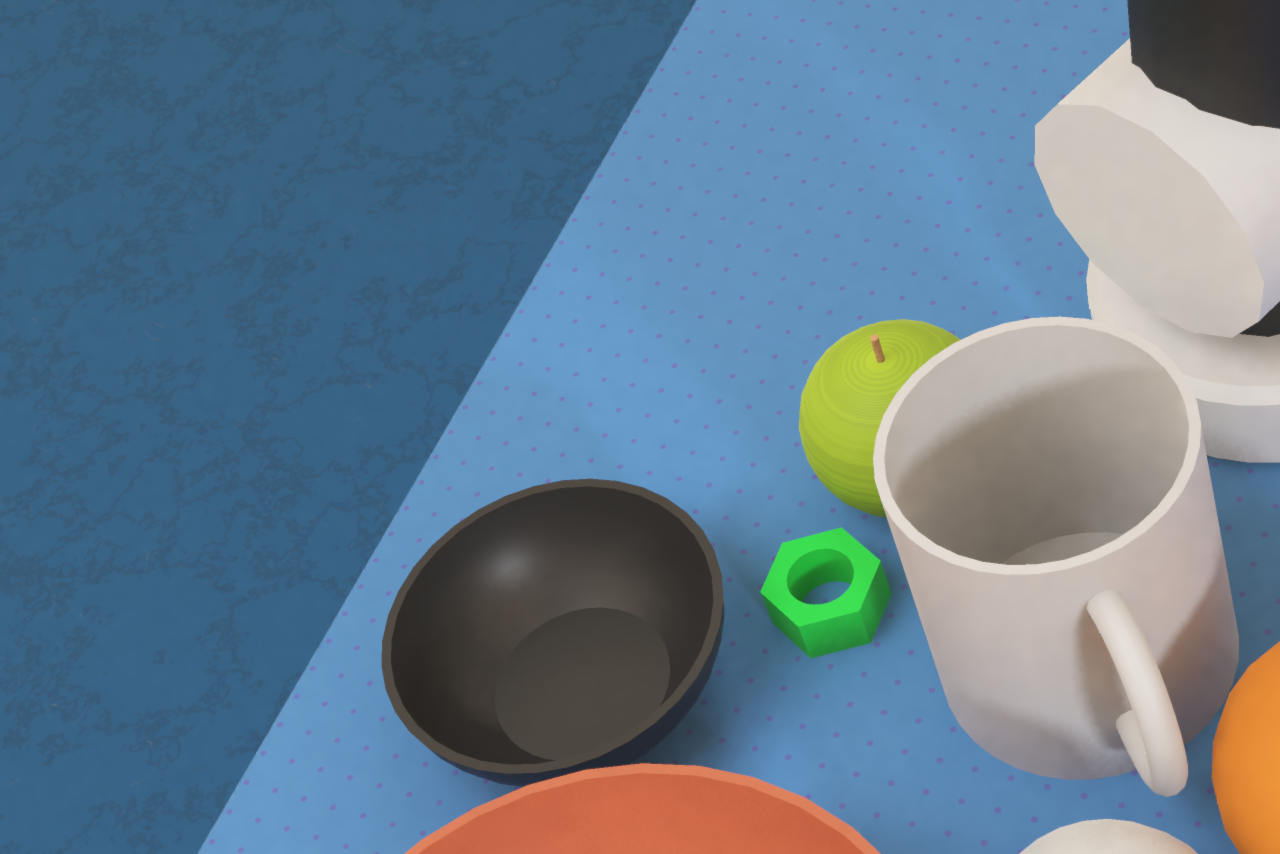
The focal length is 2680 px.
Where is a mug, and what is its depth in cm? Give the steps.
Location: (1052, 487)
Opposite edges: (1014, 321), (1096, 778)
Span in pixels = sqrt((1096 - 1014)**2 + (778 - 321)**2) = 464 px
Physical span ~ 13.0 cm
Distance from the camera = focal length * physical span / span in pixels = 2680 * 13.0 / 464 = 75.1 cm
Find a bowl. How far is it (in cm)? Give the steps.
Location: (555, 631)
Opposite edges: (382, 667), (722, 595)
Span in pixels = sqrt((722 - 382)**2 + (667 - 595)**2) = 348 px
Physical span ~ 10.4 cm
Distance from the camera = focal length * physical span / span in pixels = 2680 * 10.4 / 348 = 80.1 cm
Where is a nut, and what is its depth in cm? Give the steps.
Location: (815, 570)
Opposite edges: (767, 608), (885, 577)
Span in pixels = sqrt((885 - 767)**2 + (608 - 577)**2) = 122 px
Physical span ~ 3.6 cm
Distance from the camera = focal length * physical span / span in pixels = 2680 * 3.6 / 122 = 79.1 cm
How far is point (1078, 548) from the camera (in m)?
0.795
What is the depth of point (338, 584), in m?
1.890
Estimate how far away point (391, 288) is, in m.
2.067
